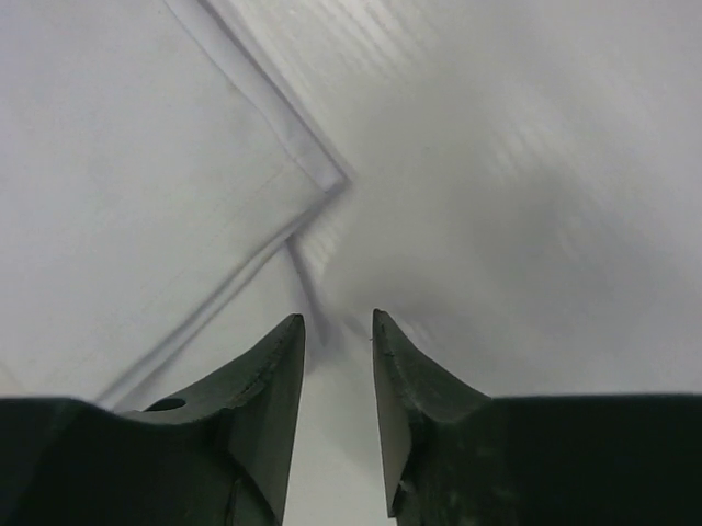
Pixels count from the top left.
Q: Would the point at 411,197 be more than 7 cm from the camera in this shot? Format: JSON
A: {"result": true}
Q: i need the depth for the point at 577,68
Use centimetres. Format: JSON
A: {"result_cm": 12.7}
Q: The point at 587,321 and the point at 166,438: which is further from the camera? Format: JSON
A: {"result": "point at 587,321"}
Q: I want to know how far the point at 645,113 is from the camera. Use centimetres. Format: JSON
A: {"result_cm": 12.7}
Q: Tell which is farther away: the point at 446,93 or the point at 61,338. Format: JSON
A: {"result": "point at 61,338"}
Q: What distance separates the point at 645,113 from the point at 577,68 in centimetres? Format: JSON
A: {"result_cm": 2.4}
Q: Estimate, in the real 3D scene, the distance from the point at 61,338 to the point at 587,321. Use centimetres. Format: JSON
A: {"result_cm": 22.6}
